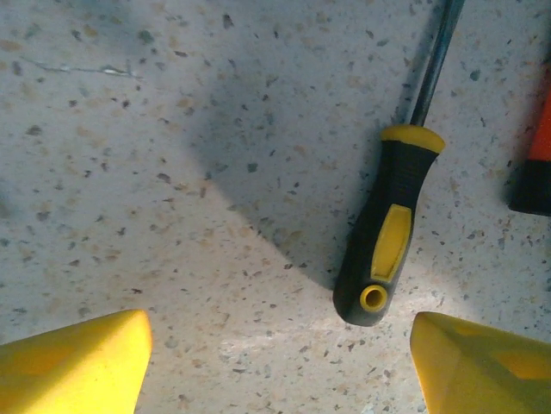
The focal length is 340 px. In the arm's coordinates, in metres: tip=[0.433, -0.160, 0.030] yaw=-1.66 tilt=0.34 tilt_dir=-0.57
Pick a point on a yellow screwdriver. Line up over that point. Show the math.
Yellow screwdriver: at (380, 239)
Spot straight below the gripper: (272, 304)
Gap right in the image ≈ 0.029 m
Gap up in the image ≈ 0.025 m
Image right, in the arm's axes = (cos(yaw), sin(yaw)) = (cos(-1.66), sin(-1.66)) = (-0.089, -0.996)
Image up, in the arm's axes = (-sin(yaw), cos(yaw)) = (0.996, -0.089)
Move = gap right × image right + gap up × image up = 0.029 × (-0.089, -0.996) + 0.025 × (0.996, -0.089) = (0.022, -0.031) m
Goal = tip + move = (0.433, -0.160) + (0.022, -0.031) = (0.455, -0.191) m
Length of the move = √(0.022² + (-0.031)²) = 0.038 m
Lined up before moving (within 0.02 m)? 0.038 ≥ 0.02, so no
